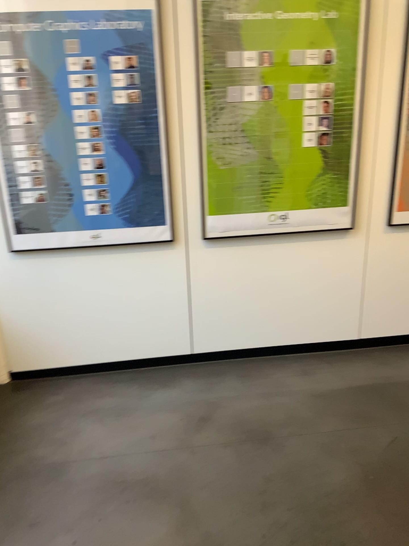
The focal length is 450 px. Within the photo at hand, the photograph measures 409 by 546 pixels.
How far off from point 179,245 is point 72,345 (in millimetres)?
924

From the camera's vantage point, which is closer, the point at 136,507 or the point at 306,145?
the point at 136,507

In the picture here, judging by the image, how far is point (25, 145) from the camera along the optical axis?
7.92ft

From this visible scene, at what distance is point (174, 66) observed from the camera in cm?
238

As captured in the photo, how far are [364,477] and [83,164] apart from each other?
2.07 m

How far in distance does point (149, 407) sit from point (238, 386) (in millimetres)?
545

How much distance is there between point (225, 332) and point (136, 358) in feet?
1.97

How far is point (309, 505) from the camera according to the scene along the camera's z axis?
186 cm

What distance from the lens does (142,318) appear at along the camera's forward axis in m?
2.84

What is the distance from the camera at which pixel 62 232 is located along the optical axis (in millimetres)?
2588

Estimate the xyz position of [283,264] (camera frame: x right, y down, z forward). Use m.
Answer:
(0.50, -0.02, 2.82)

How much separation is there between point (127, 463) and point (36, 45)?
82.3 inches

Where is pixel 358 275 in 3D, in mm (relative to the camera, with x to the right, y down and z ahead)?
(984, 52, 2898)

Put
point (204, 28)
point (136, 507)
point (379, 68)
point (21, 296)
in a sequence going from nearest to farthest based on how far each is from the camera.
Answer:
point (136, 507)
point (204, 28)
point (379, 68)
point (21, 296)

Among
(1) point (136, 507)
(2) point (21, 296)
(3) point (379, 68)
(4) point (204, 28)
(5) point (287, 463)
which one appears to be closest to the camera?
(1) point (136, 507)

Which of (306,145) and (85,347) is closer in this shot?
(306,145)

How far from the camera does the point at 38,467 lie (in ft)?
6.98

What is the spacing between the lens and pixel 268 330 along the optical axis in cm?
296

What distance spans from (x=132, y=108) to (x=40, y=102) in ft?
1.54

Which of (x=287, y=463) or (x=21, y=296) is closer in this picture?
(x=287, y=463)

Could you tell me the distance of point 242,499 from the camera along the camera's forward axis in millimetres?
1905

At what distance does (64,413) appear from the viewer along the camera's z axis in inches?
98.8

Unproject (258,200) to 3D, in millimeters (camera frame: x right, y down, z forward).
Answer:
(316, -388, 2654)
